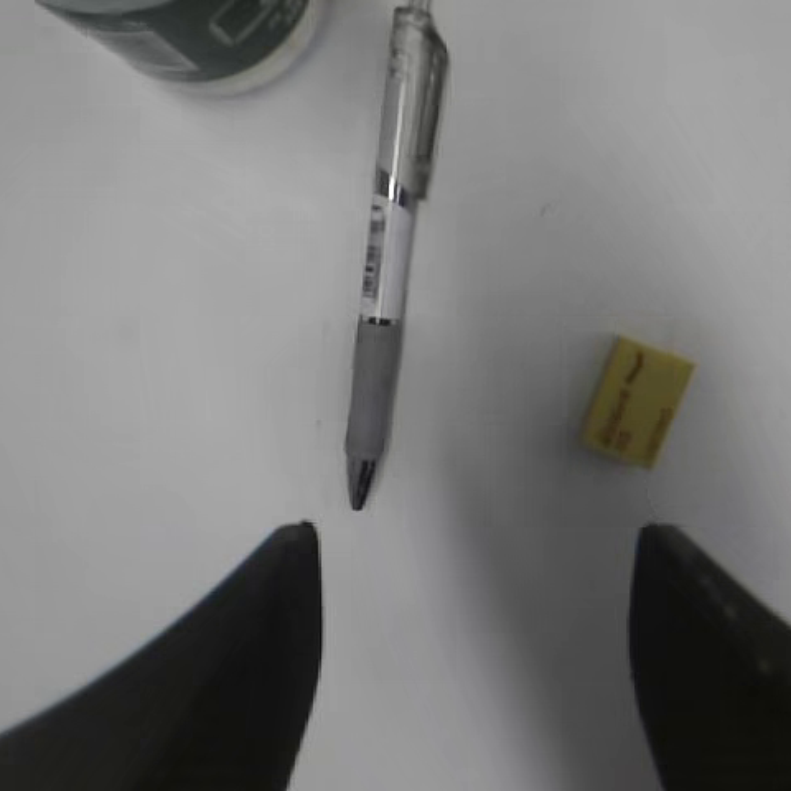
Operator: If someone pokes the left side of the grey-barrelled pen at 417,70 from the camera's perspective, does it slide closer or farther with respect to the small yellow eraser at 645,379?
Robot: Closer
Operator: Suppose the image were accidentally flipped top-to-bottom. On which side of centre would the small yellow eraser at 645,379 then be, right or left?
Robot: Right
